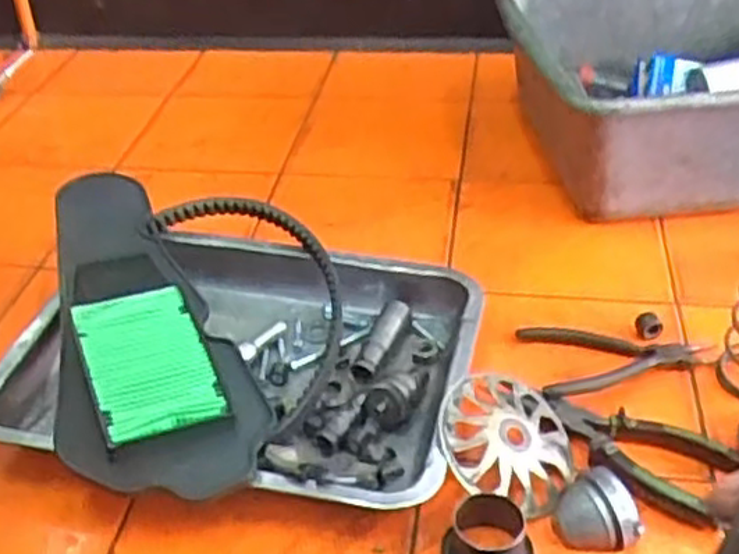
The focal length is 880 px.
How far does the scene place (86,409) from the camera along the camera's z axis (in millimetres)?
585

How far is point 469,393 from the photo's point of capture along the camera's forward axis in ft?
2.039

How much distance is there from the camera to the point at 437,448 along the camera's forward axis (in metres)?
0.588

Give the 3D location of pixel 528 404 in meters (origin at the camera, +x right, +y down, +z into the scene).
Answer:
(0.116, 0.093, 0.649)

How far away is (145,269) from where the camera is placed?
2.411 feet

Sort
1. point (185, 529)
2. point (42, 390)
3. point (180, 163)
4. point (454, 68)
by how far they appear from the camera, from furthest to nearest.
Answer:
point (454, 68)
point (180, 163)
point (42, 390)
point (185, 529)

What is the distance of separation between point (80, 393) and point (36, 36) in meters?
0.911

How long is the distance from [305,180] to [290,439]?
0.387m

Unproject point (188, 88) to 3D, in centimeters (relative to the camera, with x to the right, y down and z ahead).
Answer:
(-24.1, -25.1, 116.7)

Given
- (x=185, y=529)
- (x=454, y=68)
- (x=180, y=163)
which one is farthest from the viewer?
(x=454, y=68)

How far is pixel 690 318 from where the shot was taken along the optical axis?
0.752 m

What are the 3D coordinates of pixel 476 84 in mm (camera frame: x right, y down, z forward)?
(139, -250, 1151)

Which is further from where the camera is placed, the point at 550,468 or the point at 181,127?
the point at 181,127

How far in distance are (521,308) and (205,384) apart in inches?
11.36

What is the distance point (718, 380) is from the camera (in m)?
0.683

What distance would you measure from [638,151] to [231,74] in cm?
59.2

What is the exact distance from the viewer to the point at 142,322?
63.8 cm

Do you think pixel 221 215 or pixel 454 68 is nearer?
pixel 221 215

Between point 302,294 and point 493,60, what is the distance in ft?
1.787

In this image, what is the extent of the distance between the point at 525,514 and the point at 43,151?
2.535ft

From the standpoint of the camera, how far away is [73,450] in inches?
22.20

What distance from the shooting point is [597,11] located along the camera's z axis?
3.292ft

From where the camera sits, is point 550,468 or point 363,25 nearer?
point 550,468
